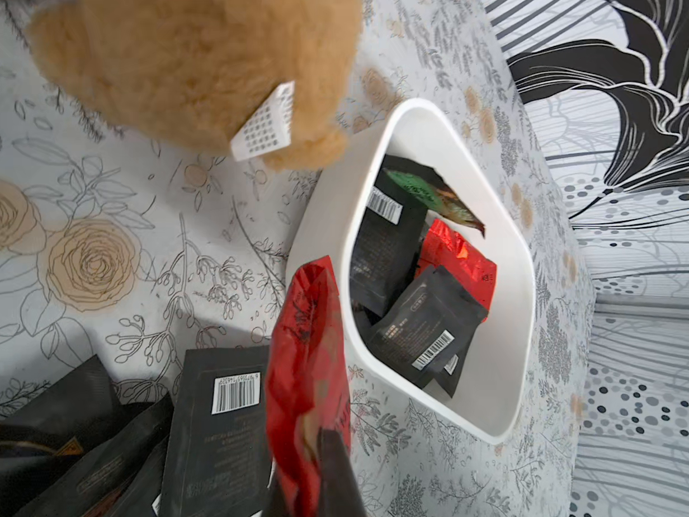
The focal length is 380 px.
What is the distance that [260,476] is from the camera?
8.76 inches

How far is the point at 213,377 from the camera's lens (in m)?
0.19

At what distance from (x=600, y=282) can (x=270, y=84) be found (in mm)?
853

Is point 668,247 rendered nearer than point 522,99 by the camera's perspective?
No

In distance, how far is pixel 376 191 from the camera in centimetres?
26.6

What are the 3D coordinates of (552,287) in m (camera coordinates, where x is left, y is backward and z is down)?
(-0.309, -0.610, 0.038)

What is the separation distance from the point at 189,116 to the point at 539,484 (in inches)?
24.67

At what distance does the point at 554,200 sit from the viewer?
2.043 ft

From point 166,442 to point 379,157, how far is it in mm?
168

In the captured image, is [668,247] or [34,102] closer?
[34,102]

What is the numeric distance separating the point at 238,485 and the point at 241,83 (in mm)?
193

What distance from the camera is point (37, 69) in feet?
0.46

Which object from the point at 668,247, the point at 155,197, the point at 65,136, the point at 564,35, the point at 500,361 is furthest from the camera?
the point at 668,247

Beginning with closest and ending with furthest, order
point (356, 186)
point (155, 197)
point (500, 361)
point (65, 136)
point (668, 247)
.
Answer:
1. point (65, 136)
2. point (155, 197)
3. point (356, 186)
4. point (500, 361)
5. point (668, 247)

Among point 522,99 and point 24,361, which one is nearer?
point 24,361

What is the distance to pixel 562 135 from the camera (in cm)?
57.0

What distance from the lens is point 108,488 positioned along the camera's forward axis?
0.482 feet

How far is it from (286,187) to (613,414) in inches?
30.58

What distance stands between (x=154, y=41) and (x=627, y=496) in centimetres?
87.4

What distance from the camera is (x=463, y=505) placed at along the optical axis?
0.40m

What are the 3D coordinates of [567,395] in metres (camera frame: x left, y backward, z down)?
(-0.350, -0.657, 0.202)

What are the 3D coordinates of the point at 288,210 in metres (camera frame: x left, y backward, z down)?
(0.037, -0.240, -0.029)

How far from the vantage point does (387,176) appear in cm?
27.5
